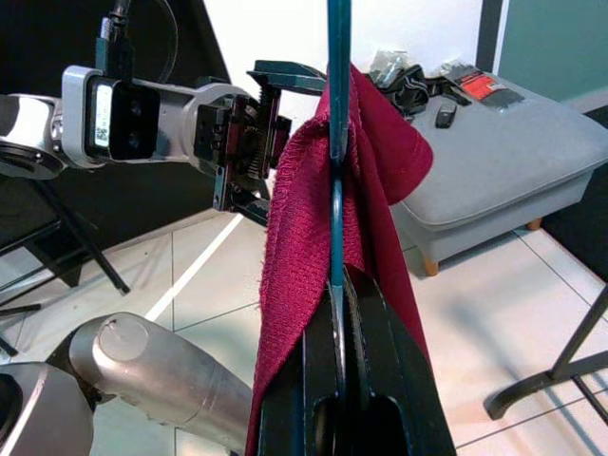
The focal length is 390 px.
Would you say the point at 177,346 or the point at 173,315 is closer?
the point at 177,346

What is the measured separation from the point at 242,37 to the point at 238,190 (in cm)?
89.1

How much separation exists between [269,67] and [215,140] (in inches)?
2.35

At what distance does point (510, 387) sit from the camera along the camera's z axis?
780mm

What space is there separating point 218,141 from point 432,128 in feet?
2.876

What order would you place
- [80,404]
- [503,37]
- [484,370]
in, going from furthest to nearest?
[503,37] > [484,370] > [80,404]

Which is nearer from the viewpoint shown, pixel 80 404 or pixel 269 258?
pixel 269 258

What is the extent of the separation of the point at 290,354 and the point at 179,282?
1.332 metres

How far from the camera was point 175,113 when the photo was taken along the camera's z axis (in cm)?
26.8

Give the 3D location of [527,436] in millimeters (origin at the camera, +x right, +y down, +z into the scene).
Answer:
(469, 453, 797)

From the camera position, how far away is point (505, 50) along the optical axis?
1.181 metres

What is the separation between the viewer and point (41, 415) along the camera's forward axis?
1.040 feet

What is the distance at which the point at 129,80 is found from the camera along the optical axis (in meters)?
0.257

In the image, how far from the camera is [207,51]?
1.042m

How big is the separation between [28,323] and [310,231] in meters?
1.617

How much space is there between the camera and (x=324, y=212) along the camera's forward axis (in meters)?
0.094

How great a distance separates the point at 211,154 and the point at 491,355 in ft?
2.968

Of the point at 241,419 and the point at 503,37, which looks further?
the point at 503,37

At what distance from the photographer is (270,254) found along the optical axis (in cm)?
10.1

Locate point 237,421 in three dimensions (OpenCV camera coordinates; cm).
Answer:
(-8.1, 24.0, 45.6)

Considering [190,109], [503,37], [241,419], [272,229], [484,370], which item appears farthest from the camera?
[503,37]

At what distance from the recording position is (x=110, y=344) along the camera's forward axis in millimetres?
414

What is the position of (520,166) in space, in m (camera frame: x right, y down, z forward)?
(0.498, -0.128, 0.878)
